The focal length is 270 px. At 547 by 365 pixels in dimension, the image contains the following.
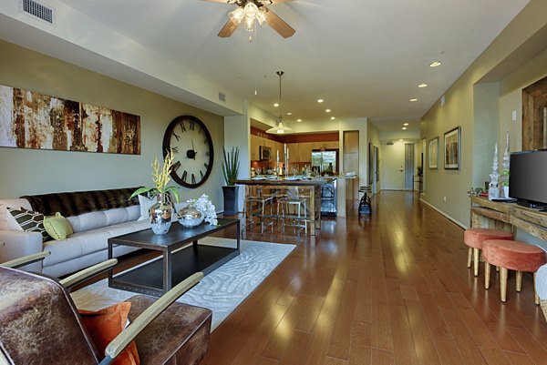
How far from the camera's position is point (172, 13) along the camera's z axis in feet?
10.2

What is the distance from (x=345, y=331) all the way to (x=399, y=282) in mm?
1104

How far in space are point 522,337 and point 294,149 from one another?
9321 millimetres

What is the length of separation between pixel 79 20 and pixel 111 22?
326 mm

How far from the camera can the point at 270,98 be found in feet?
22.4

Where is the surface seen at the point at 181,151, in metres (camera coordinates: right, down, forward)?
(-1.97, -0.67, 5.90)

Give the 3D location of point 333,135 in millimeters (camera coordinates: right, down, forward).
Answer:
(2279, -1809, 10453)

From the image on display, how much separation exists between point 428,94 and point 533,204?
4.68m

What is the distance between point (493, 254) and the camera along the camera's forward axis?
2426mm

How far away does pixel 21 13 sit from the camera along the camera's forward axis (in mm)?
2607

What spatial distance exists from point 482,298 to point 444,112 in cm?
520

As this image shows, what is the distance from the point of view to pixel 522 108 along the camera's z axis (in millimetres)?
3541

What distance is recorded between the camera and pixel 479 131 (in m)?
4.43

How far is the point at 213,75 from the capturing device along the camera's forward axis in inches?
202

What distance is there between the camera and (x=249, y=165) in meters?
7.06

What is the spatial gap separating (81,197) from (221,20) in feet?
9.56

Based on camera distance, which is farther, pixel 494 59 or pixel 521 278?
pixel 494 59

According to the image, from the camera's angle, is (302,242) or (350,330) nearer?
(350,330)

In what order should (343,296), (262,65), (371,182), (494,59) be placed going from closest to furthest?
(343,296), (494,59), (262,65), (371,182)

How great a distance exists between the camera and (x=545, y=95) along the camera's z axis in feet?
10.2

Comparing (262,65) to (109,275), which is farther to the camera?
(262,65)

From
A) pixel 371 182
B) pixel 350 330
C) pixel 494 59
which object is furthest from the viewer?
pixel 371 182

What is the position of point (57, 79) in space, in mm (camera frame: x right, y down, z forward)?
(-2817, -1346, 3578)
